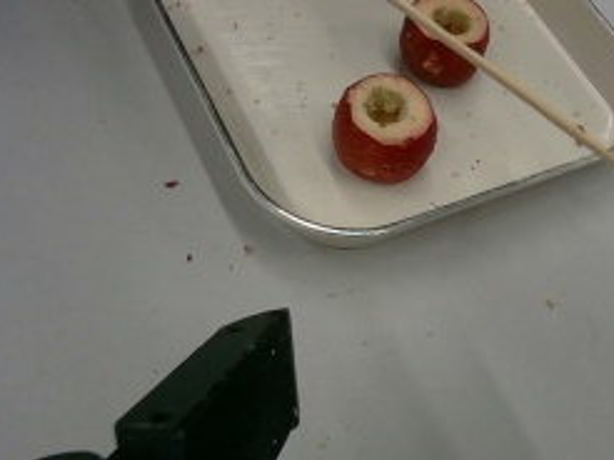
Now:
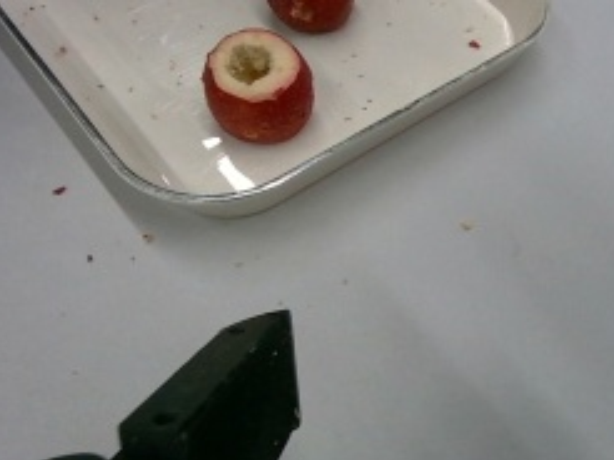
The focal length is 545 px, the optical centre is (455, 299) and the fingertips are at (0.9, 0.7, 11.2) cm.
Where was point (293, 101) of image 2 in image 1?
[417, 150]
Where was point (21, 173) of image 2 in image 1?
[138, 159]
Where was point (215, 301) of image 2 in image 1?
[302, 327]
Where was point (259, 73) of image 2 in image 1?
[388, 115]
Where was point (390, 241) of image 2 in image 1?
[477, 303]
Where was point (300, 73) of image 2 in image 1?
[431, 127]
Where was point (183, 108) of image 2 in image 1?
[302, 130]
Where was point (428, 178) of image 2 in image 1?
[519, 249]
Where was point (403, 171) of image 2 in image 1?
[497, 237]
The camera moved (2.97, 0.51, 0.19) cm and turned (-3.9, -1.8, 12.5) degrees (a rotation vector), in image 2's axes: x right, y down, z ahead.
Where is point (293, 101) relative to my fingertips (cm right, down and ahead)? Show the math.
Same point in image 1: (417, 150)
Lens distortion: small
Without the rotation = (417, 150) rotated by (3.9, 1.8, -12.5) degrees = (397, 120)
Parallax in x = 397 - 293 = 104 px
Pixels from centre = 397 - 455 = -58 px
Depth = (focal length * move right - pixels from centre * move ahead) / parallax = (545 * 2.97 - (-58) * 0.19) / 104 = (1618.65 - (-11.02)) / 104 = 1629.67 / 104 = 15.7 cm
Right of the camera = (x - centre x) * depth / focal length = (293 - 455) * 15.7 / 545 = -4.7 cm
Down from the camera = (y - centre y) * depth / focal length = (101 - 299) * 15.7 / 545 = -5.7 cm
Offset = (right, down, depth) - fingertips = (-4.7, -5.7, 15.7) - (0.9, 0.7, 11.2) = (-5.6, -6.4, 4.5) cm
If I closed now, would that point be between the fingertips? no
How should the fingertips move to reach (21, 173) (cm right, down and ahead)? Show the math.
Same point in image 1: (138, 159)
Lens distortion: small
Without the rotation = (138, 159) rotated by (3.9, 1.8, -12.5) degrees = (129, 193)
Parallax in x = 129 - 21 = 108 px
Pixels from centre = 129 - 455 = -326 px
Depth = (focal length * move right - pixels from centre * move ahead) / parallax = (545 * 2.97 - (-326) * 0.19) / 108 = (1618.65 - (-61.94)) / 108 = 1680.59 / 108 = 15.6 cm
Right of the camera ≈ -12.6 cm
Down from the camera ≈ -3.6 cm
Offset = (right, down, depth) - fingertips = (-12.6, -3.6, 15.6) - (0.9, 0.7, 11.2) = (-13.5, -4.3, 4.4) cm
If I closed now, would that point be between the fingertips? no
